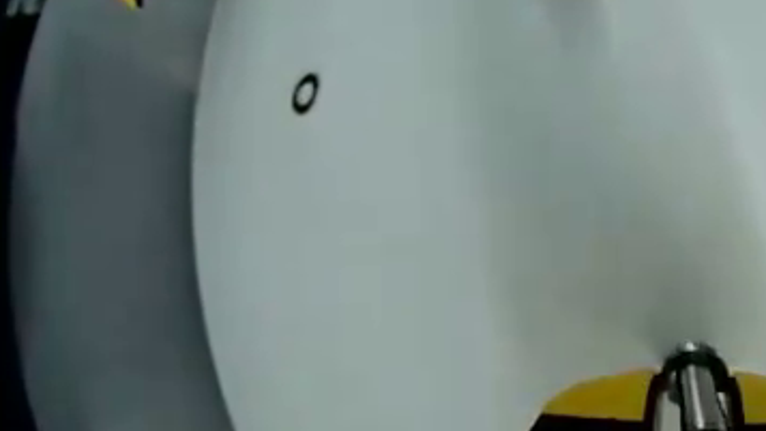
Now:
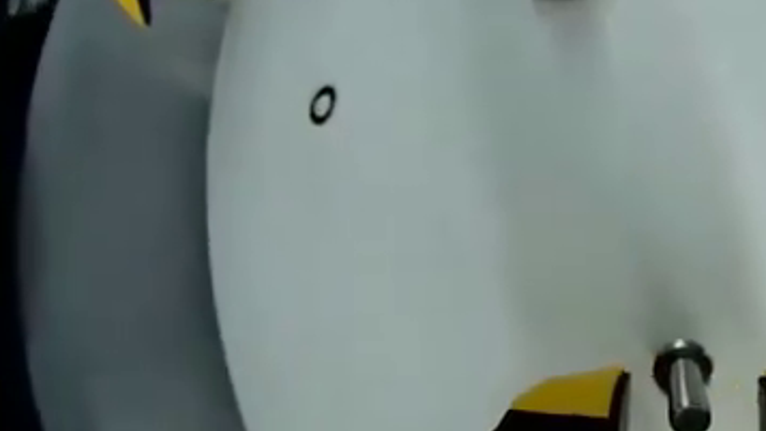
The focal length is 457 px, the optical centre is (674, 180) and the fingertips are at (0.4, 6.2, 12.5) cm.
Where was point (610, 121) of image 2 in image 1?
[611, 104]
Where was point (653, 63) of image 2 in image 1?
[656, 41]
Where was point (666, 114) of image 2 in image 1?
[671, 97]
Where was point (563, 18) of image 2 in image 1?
out of view
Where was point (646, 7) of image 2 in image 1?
out of view
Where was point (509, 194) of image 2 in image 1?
[504, 186]
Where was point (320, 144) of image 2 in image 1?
[305, 134]
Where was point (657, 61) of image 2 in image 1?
[661, 39]
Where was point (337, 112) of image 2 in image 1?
[320, 101]
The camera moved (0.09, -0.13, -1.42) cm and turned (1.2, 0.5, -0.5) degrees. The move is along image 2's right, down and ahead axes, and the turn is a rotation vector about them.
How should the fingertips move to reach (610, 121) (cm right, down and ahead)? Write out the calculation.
Same point in image 1: (611, 104)
Lens distortion: small
With the camera's turn undone = (611, 104) rotated by (-1.2, -0.5, 0.5) degrees = (608, 113)
Disparity in y = 113 - 121 = -8 px, too small to triangulate
Depth ~ 16.3 cm
Right of the camera = (x - centre x) * depth / focal length = (610 - 674) * 16.3 / 457 = -2.3 cm
Down from the camera = (y - centre y) * depth / focal length = (121 - 180) * 16.3 / 457 = -2.1 cm
From the fingertips = (right, down, depth) - fingertips = (-2.3, -2.1, 16.3) - (0.4, 6.2, 12.5) = (-2.7, -8.3, 3.8) cm
Between the fingers? no
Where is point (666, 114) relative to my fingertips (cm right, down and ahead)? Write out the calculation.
Same point in image 1: (671, 97)
Lens distortion: small
With the camera's turn undone = (671, 97) rotated by (-1.2, -0.5, 0.5) degrees = (668, 107)
Disparity in y = 107 - 114 = -7 px, too small to triangulate
Depth ~ 16.4 cm
Right of the camera = (x - centre x) * depth / focal length = (666 - 674) * 16.4 / 457 = -0.3 cm
Down from the camera = (y - centre y) * depth / focal length = (114 - 180) * 16.4 / 457 = -2.4 cm
From the fingertips = (right, down, depth) - fingertips = (-0.3, -2.4, 16.4) - (0.4, 6.2, 12.5) = (-0.7, -8.6, 3.9) cm
Between the fingers? no
